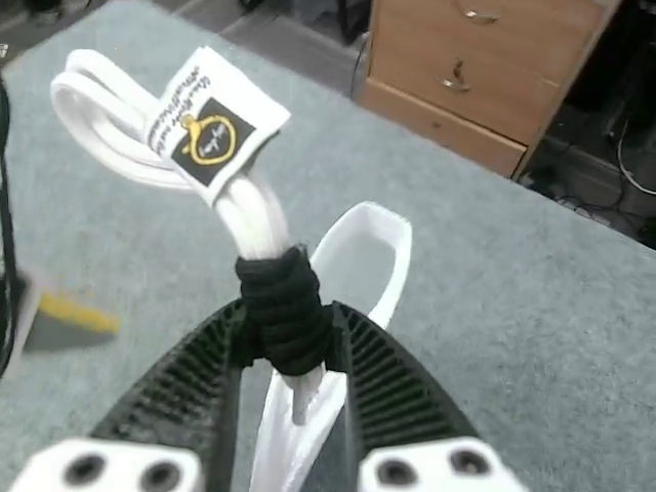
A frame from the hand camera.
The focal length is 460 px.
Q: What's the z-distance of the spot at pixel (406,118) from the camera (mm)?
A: The spot at pixel (406,118) appears at a camera distance of 1289 mm.
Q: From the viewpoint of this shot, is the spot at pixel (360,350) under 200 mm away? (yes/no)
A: yes
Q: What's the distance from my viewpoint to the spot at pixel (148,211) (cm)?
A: The range from the camera to the spot at pixel (148,211) is 47.3 cm.
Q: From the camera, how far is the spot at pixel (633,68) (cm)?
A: The range from the camera to the spot at pixel (633,68) is 123.4 cm.
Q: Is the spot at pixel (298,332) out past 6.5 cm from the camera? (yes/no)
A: yes
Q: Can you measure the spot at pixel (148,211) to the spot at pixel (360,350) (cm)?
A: The actual distance between the spot at pixel (148,211) and the spot at pixel (360,350) is close to 41.0 cm.
